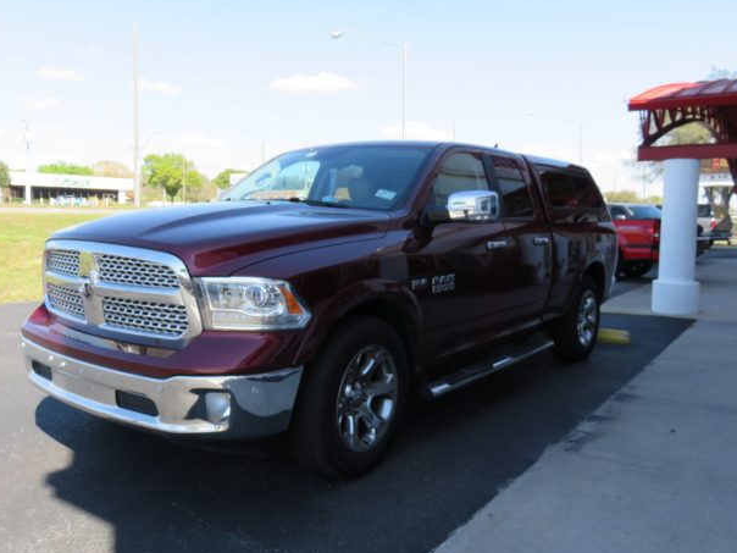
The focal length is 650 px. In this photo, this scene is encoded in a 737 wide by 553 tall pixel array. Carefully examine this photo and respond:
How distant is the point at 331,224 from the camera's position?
3466 mm

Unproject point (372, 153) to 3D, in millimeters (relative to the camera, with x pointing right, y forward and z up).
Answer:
(30, 4580, 875)

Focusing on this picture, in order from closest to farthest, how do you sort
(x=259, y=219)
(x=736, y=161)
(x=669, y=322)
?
(x=259, y=219) → (x=669, y=322) → (x=736, y=161)

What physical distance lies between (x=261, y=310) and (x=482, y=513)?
1470 mm

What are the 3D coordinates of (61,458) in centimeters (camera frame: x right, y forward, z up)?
(-182, 383, -108)

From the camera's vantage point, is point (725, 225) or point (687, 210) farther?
point (725, 225)

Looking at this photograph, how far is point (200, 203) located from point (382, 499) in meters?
2.36

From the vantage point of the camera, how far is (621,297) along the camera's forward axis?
38.6 ft

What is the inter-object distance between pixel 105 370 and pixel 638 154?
8.64 metres

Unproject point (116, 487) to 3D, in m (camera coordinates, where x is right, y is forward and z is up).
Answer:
(-1.34, 3.45, -1.13)

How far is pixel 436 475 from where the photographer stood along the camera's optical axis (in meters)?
3.66

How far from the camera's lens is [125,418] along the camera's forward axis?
306 cm

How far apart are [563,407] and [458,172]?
1956 mm

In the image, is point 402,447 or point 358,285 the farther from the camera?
point 402,447

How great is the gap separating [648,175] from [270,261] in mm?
59759

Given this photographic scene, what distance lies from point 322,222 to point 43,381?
1.79 m

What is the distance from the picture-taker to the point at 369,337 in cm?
345

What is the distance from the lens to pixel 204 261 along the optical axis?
2978mm

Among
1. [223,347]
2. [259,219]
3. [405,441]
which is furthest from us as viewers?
[405,441]

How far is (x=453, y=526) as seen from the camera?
308 cm

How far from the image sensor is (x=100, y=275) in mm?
3285

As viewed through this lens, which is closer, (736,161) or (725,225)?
(736,161)

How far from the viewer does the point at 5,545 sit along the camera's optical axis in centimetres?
289
